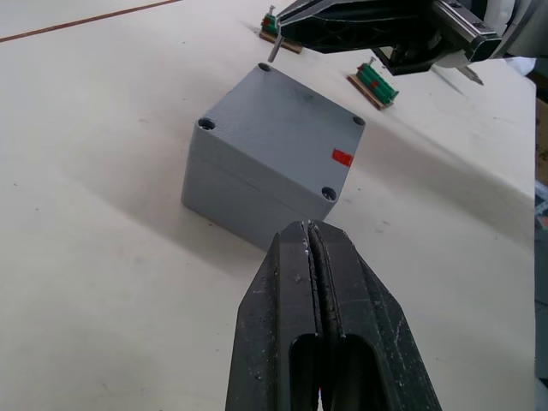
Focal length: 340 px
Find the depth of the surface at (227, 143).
Around 145 millimetres.
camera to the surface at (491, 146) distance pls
Around 369 millimetres.
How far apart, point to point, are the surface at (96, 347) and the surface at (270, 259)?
Around 99 millimetres.
